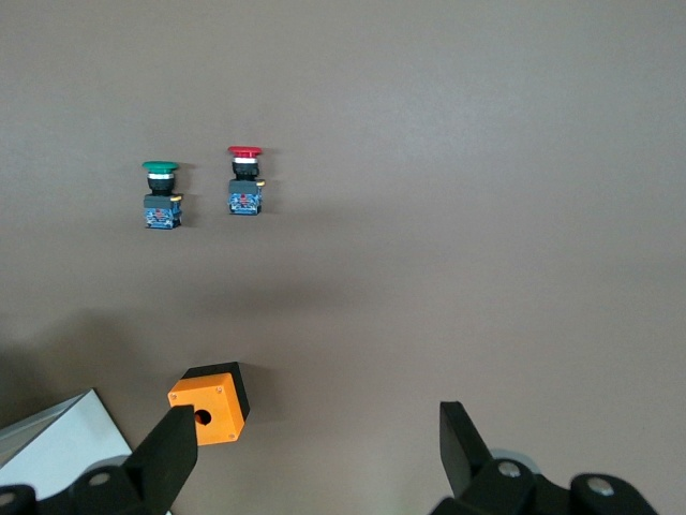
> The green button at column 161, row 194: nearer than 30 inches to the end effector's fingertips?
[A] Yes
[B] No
A
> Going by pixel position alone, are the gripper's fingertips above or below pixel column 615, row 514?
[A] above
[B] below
A
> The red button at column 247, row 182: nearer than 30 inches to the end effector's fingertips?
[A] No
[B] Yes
B
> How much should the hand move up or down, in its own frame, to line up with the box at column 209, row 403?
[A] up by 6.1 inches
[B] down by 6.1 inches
B
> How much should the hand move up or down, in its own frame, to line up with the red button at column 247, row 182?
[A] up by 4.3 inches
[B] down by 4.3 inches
A
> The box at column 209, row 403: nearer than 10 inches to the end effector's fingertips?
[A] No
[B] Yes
A
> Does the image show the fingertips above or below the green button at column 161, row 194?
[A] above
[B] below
B
